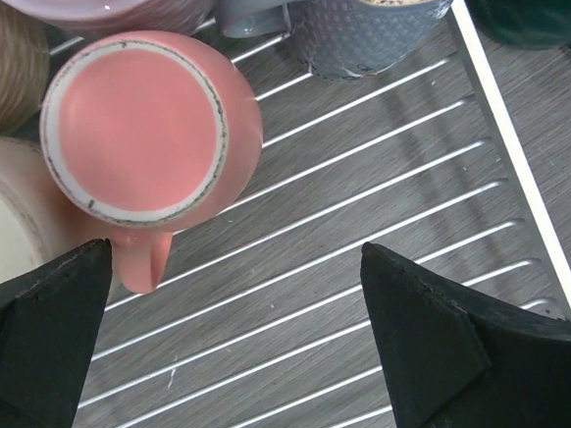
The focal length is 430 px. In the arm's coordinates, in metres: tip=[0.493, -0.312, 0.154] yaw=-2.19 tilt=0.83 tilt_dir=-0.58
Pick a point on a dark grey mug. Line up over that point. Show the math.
Dark grey mug: at (359, 9)
Going straight down, the gripper lands at: (246, 217)
Offset right in the image ≈ 0.041 m
Offset up in the image ≈ 0.082 m
Image right, in the arm's axes = (cos(yaw), sin(yaw)) = (cos(-2.19), sin(-2.19)) = (-0.580, -0.814)
Image up, in the arm's axes = (-sin(yaw), cos(yaw)) = (0.814, -0.580)
Move = offset right × image right + offset up × image up = 0.041 × (-0.580, -0.814) + 0.082 × (0.814, -0.580) = (0.043, -0.081) m
Target = tip + move = (0.493, -0.312) + (0.043, -0.081) = (0.536, -0.393) m
Distance to move = √(0.043² + (-0.081)²) = 0.092 m
Lined up before moving (within 0.02 m)? 0.092 ≥ 0.02, so no
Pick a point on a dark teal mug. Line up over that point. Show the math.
Dark teal mug: at (544, 4)
Going straight down, the gripper lands at: (246, 217)
Offset right in the image ≈ 0.143 m
Offset up in the image ≈ 0.109 m
Image right, in the arm's axes = (cos(yaw), sin(yaw)) = (cos(-2.19), sin(-2.19)) = (-0.580, -0.814)
Image up, in the arm's axes = (-sin(yaw), cos(yaw)) = (0.814, -0.580)
Move = offset right × image right + offset up × image up = 0.143 × (-0.580, -0.814) + 0.109 × (0.814, -0.580) = (0.006, -0.180) m
Target = tip + move = (0.493, -0.312) + (0.006, -0.180) = (0.499, -0.492) m
Distance to move = √(0.006² + (-0.180)²) = 0.180 m
Lined up before moving (within 0.02 m)? 0.180 ≥ 0.02, so no
